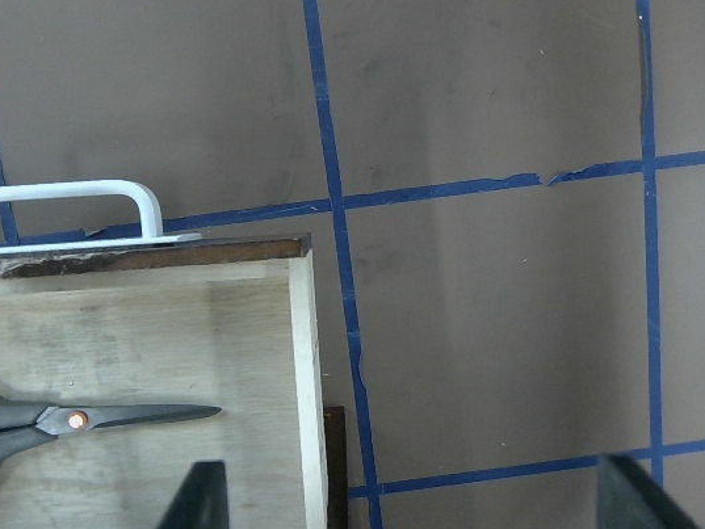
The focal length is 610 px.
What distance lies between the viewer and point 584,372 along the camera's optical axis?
1.606ft

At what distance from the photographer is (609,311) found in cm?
47.9

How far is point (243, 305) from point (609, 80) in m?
0.31

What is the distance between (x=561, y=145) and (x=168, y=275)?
30.6 cm

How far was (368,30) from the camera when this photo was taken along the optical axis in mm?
430

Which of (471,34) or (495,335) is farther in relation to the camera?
(495,335)

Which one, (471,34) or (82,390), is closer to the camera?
(82,390)

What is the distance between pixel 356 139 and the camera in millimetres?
446

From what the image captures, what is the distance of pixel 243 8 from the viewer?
425 millimetres

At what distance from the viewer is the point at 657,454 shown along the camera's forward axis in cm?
50.6

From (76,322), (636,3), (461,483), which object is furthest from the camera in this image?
(461,483)

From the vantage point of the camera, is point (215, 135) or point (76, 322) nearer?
point (76, 322)

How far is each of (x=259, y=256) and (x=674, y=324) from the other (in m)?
0.36

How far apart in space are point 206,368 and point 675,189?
1.204 feet

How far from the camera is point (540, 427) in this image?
1.638 ft

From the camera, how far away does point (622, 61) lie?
0.44m

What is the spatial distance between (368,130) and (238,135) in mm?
95

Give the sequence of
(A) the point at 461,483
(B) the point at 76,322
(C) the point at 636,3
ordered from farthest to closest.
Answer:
(A) the point at 461,483, (C) the point at 636,3, (B) the point at 76,322

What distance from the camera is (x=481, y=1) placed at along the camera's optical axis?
42.6 centimetres

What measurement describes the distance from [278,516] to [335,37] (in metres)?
0.32

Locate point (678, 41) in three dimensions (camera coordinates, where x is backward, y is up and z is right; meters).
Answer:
(-0.434, 0.164, 0.239)

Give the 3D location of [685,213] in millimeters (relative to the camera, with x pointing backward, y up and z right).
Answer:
(-462, 40, 258)

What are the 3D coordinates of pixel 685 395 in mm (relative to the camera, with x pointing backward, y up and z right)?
(-495, -108, 274)
